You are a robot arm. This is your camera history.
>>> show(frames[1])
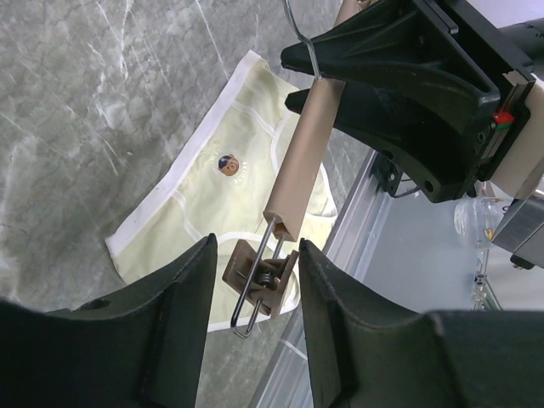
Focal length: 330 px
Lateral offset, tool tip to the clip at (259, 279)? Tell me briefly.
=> Looks like 1 millimeter to the right.
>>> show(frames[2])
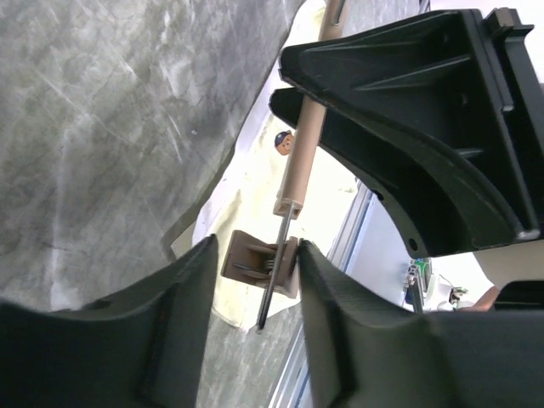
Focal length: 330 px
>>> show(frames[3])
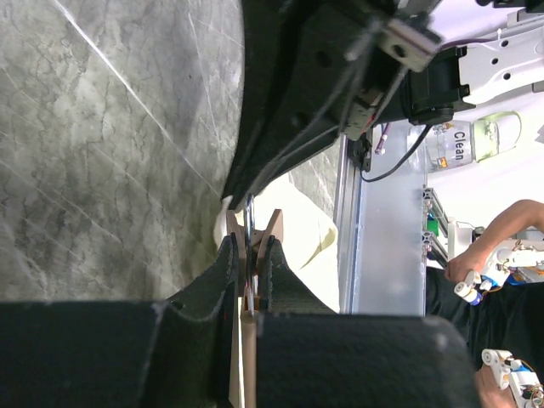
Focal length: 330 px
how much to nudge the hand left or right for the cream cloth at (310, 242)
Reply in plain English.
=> Roughly 48 millimeters to the right for the cream cloth at (310, 242).
